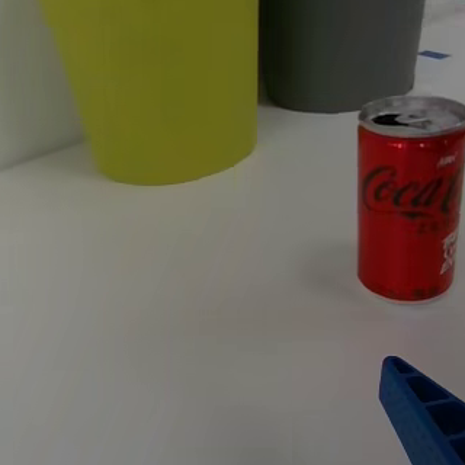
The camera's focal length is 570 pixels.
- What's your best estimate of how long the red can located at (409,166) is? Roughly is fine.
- 4 inches
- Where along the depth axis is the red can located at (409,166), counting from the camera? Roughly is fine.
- 11 inches
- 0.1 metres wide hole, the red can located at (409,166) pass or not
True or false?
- true
